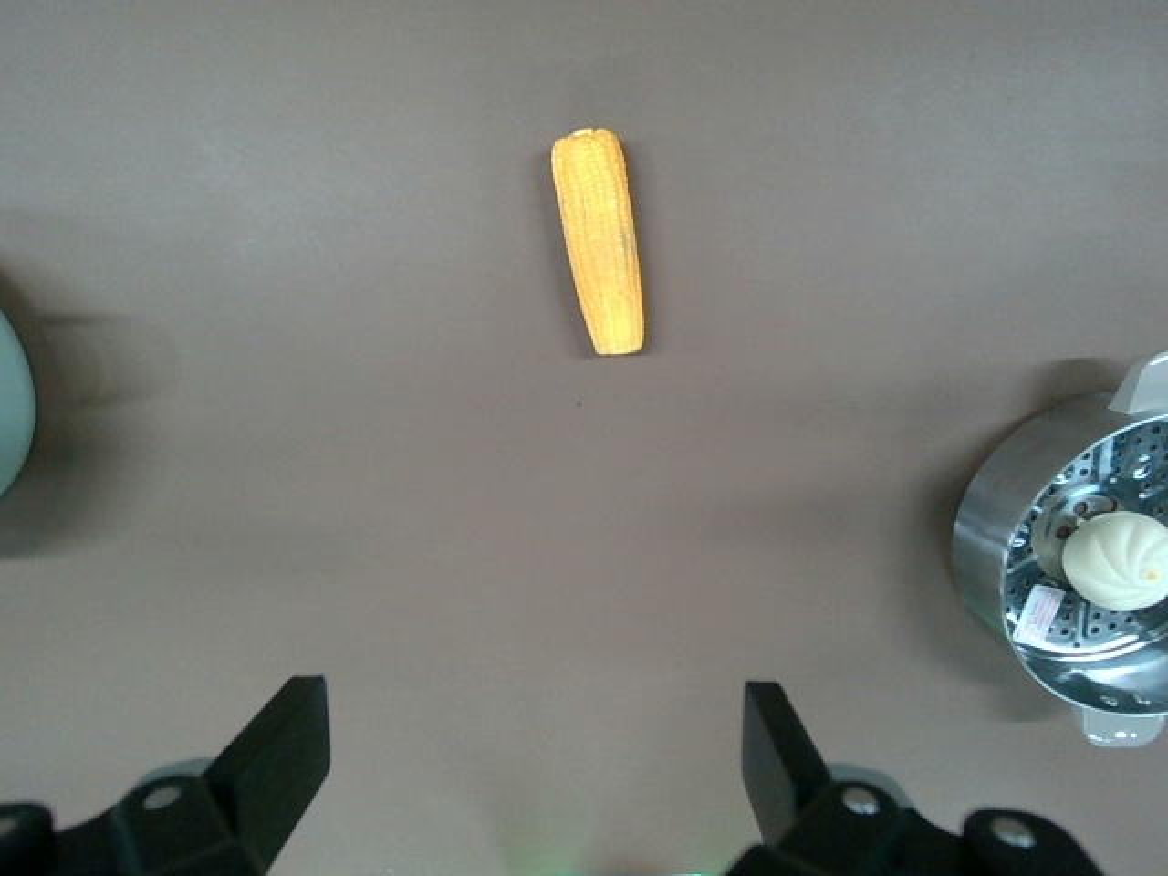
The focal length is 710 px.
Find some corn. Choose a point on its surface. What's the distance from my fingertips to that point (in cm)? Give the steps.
Where the fingertips would meet: pixel (542, 698), depth: about 16.4 cm
Corn: pixel (590, 174), depth: about 46.9 cm
Forward = object depth - fingertip depth = 46.9 - 16.4 = 30.5 cm
Right of the fingertips: about 1.2 cm
Down from the fingertips: about -23.7 cm
Distance = sqrt(forward^2 + right^2 + down^2) = sqrt(30.5^2 + 1.2^2 + (-23.7)^2) = 38.6 cm
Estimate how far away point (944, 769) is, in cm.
63.1
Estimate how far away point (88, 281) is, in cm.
53.5
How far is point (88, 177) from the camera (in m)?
0.515
